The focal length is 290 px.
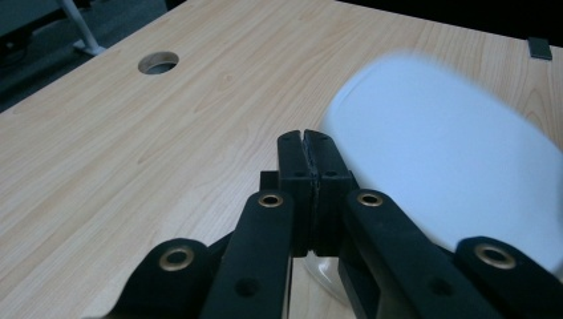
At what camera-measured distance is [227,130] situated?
0.917ft

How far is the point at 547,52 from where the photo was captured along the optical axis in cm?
33.9

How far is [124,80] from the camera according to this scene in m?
0.335

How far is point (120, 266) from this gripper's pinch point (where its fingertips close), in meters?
0.170

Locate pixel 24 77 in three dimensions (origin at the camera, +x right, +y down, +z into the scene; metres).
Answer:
(-1.258, -0.401, 1.400)

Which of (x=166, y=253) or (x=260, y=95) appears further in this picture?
(x=260, y=95)

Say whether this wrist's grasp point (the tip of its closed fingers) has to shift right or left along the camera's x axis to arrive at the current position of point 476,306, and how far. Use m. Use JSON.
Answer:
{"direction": "right", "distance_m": 0.021}

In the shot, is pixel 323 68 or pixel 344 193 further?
pixel 323 68

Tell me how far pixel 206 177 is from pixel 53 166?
0.143 meters

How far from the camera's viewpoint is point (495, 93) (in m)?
0.300

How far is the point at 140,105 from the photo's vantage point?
30.6cm

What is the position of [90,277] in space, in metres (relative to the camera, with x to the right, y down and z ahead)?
(-0.132, 0.081, 0.198)

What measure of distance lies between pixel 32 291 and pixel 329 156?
0.751 ft

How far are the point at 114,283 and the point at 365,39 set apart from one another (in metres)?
0.372

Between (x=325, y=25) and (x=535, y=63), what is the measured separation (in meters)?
0.252

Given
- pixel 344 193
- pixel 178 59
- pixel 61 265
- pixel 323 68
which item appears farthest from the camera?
pixel 178 59

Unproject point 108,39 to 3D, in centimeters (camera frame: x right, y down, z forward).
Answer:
(-95.3, -66.2, 157.1)

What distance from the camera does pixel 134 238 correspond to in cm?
21.5

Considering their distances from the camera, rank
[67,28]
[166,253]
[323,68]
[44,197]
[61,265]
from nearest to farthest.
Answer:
1. [166,253]
2. [61,265]
3. [44,197]
4. [323,68]
5. [67,28]

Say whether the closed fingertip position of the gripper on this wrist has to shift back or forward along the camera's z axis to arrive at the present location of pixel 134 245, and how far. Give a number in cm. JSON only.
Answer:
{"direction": "forward", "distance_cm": 10.0}

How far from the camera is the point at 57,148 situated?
0.272 m

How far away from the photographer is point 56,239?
21.6 cm

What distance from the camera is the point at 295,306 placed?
0.182 m

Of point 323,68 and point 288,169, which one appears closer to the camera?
point 288,169

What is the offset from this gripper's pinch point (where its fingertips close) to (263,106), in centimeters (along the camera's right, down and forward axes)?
(-2.9, -5.7, 18.7)

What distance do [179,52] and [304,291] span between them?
0.320 metres

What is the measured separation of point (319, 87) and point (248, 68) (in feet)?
0.290
